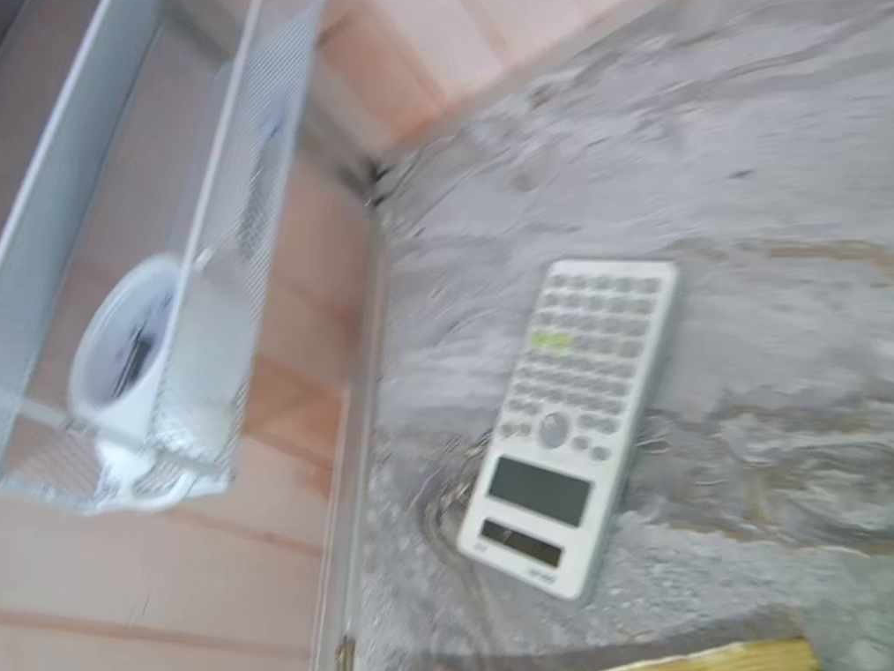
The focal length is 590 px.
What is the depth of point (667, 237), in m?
0.32
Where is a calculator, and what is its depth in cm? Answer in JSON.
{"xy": [548, 487], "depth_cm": 29.4}
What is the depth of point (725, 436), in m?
0.27
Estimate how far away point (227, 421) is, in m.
0.27
